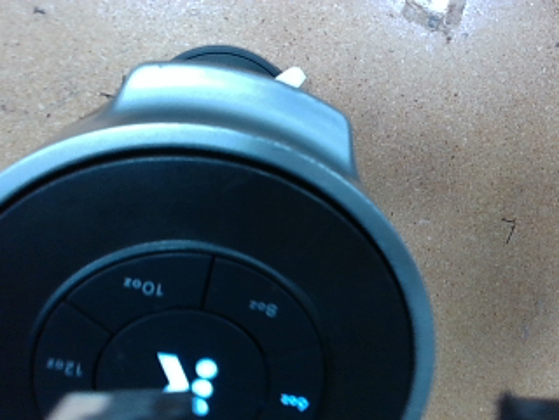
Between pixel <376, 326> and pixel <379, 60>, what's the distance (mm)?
319 millimetres

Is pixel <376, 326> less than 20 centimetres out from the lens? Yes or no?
Yes

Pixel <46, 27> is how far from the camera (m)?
0.381 metres

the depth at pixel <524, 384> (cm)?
52.1 centimetres

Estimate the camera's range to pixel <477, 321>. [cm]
49.2 centimetres

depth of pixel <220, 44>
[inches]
15.4 inches

